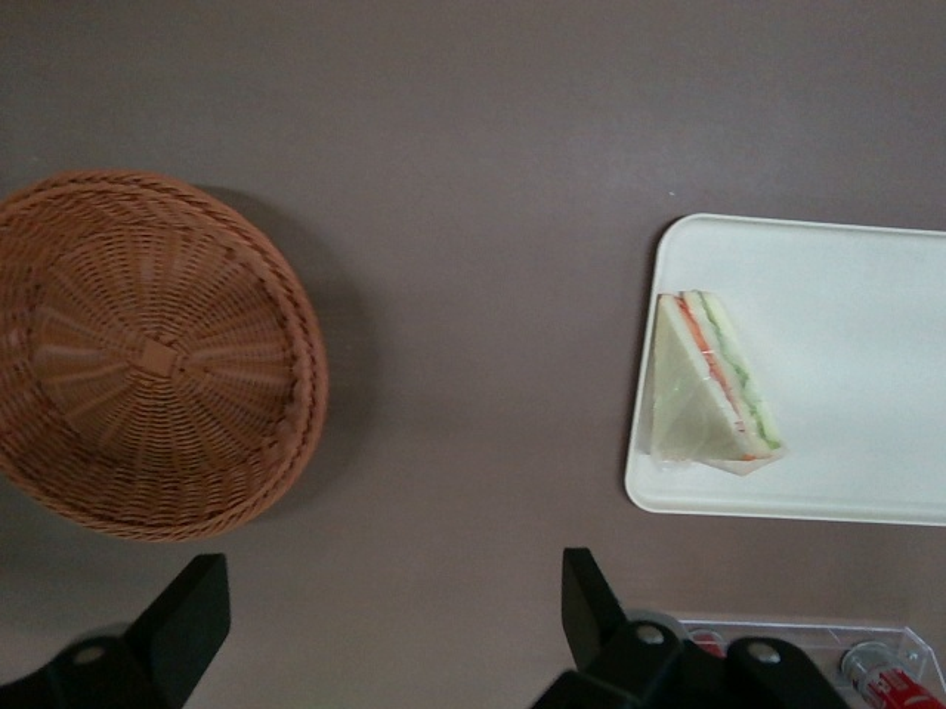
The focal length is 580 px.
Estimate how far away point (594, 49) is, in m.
0.435
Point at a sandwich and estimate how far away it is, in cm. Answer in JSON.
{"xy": [710, 384], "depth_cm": 42.5}
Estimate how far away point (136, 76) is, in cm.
43.3
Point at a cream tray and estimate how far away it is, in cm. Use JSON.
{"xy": [858, 371], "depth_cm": 50.1}
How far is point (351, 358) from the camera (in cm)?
48.9
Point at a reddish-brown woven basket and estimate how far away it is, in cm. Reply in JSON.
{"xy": [150, 356], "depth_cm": 47.1}
